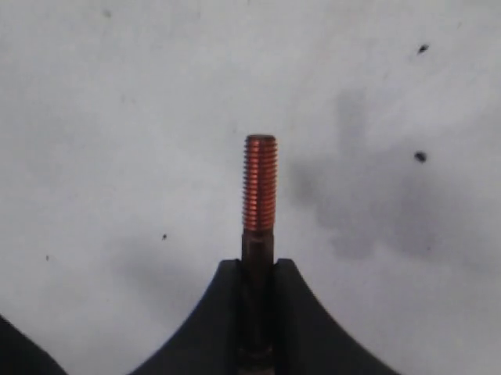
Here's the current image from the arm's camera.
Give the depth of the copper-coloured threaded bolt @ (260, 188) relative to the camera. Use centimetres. 10.2 centimetres
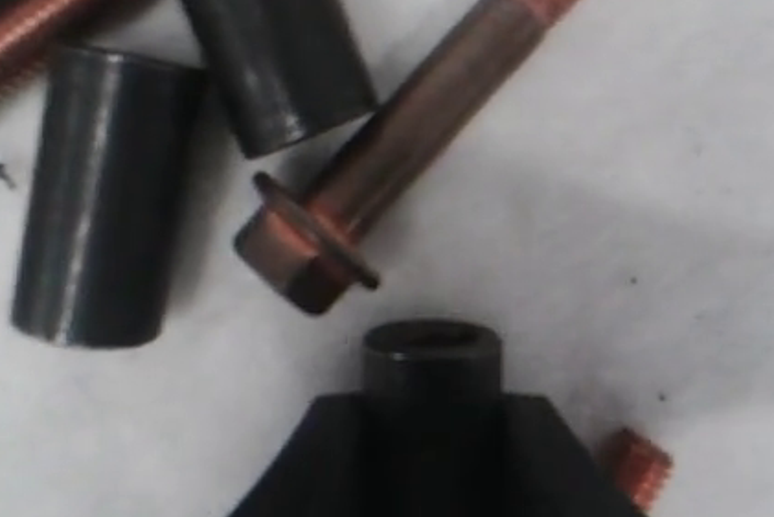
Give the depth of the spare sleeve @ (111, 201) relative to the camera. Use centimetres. 10.3 centimetres
